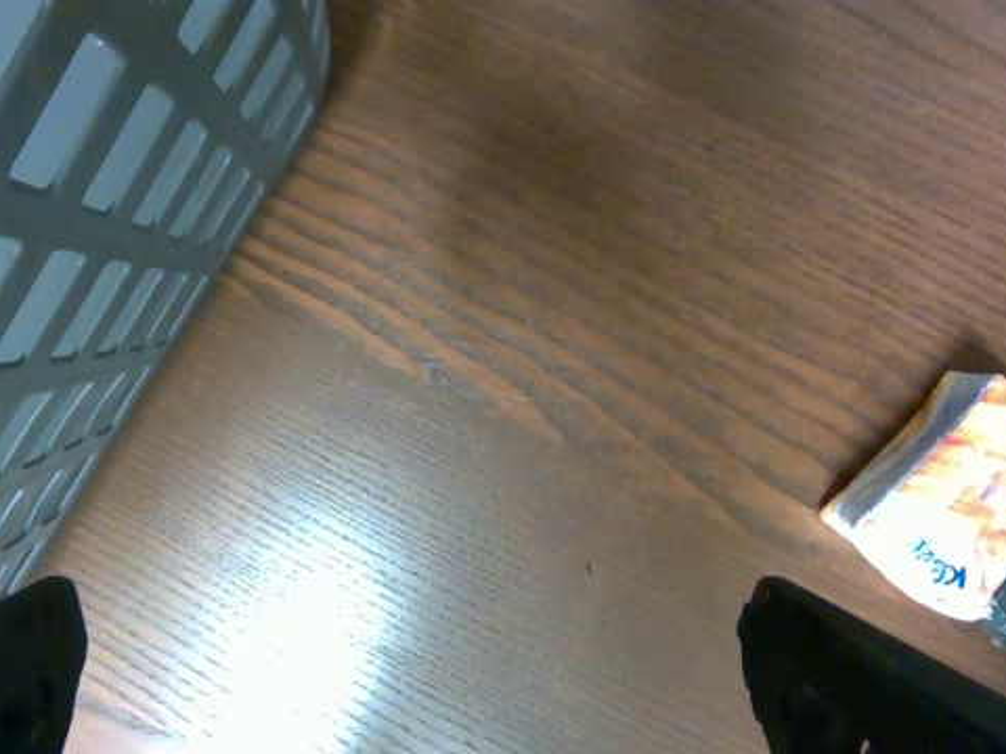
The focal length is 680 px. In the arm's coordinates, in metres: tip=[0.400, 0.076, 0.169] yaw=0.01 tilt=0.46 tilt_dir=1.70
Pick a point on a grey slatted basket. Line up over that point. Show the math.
Grey slatted basket: at (11, 156)
Where the gripper would land: (430, 461)
Error right in the image: about -0.068 m
Error up in the image: about 0.072 m
Image right, in the arm's axes = (cos(yaw), sin(yaw)) = (cos(0.01), sin(0.01)) = (1.000, 0.010)
Image up, in the arm's axes = (-sin(yaw), cos(yaw)) = (-0.010, 1.000)
Move = error right * image right + error up * image up = -0.068 * (1.000, 0.010) + 0.072 * (-0.010, 1.000) = (-0.069, 0.071) m
Target = tip + move = (0.400, 0.076) + (-0.069, 0.071) = (0.331, 0.147) m
Distance to move = sqrt((-0.069)^2 + 0.071^2) = 0.099 m
Lined up to begin with (within 0.02 m)? 0.099 >= 0.02, so no
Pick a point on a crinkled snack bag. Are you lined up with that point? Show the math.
Crinkled snack bag: at (952, 512)
Where the gripper would land: (430, 461)
Error right in the image: about 0.180 m
Error up in the image: about -0.012 m
Image right, in the arm's axes = (cos(yaw), sin(yaw)) = (cos(0.01), sin(0.01)) = (1.000, 0.010)
Image up, in the arm's axes = (-sin(yaw), cos(yaw)) = (-0.010, 1.000)
Move = error right * image right + error up * image up = 0.180 * (1.000, 0.010) + (-0.012) * (-0.010, 1.000) = (0.180, -0.010) m
Target = tip + move = (0.400, 0.076) + (0.180, -0.010) = (0.580, 0.066) m
Distance to move = sqrt(0.180^2 + (-0.010)^2) = 0.180 m
Lined up (within 0.02 m)? 0.180 >= 0.02, so no
